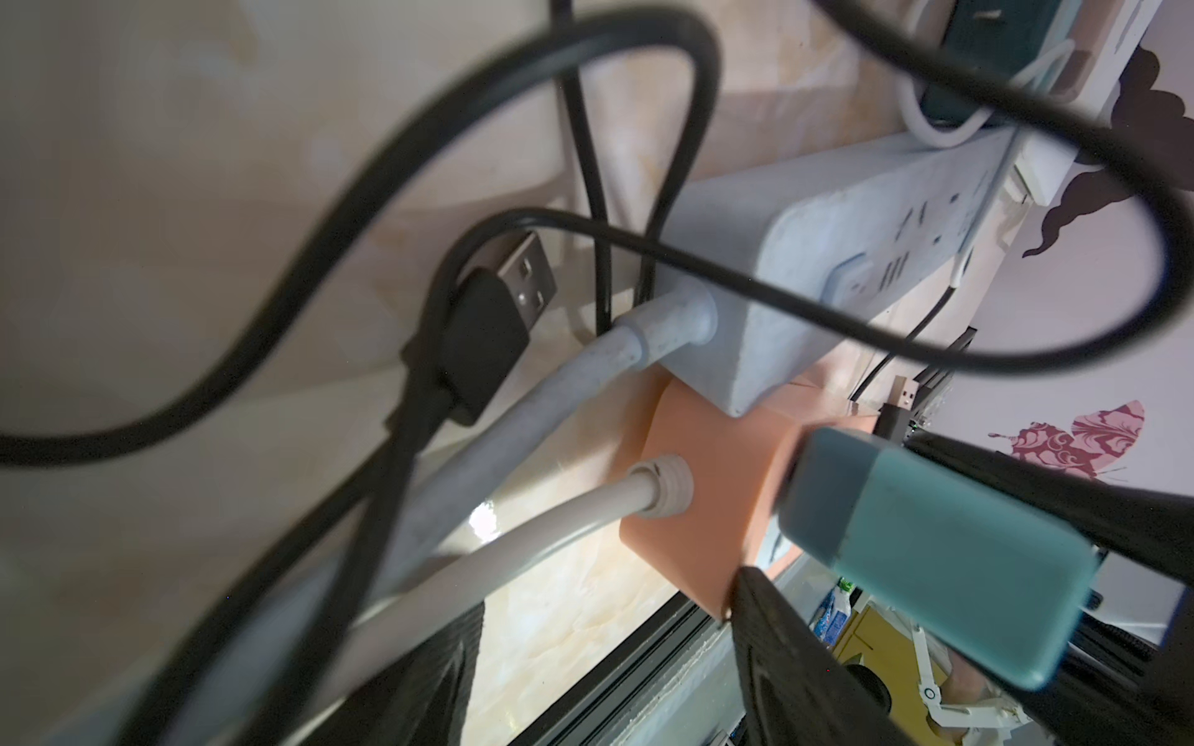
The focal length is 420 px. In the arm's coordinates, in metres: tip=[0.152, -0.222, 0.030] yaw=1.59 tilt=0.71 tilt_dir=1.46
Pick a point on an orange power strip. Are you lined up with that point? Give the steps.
Orange power strip: pixel (704, 492)
Where the gripper would land if lowered straight down: (550, 538)
Offset right in the picture: about 0.027 m
Offset up in the picture: about 0.018 m
Picture right, in the arm's axes = (cos(yaw), sin(yaw)) = (cos(1.59), sin(1.59)) = (-0.019, 1.000)
Picture up, in the arm's axes = (-sin(yaw), cos(yaw)) = (-1.000, -0.019)
Move = offset right * picture right + offset up * picture up = 0.027 * (-0.019, 1.000) + 0.018 * (-1.000, -0.019) = (-0.019, 0.027) m
Target = tip + move = (0.152, -0.222) + (-0.019, 0.027) = (0.133, -0.195) m
Length of the move = sqrt((-0.019)^2 + 0.027^2) = 0.033 m
Lined up (within 0.02 m)? 0.033 >= 0.02, so no
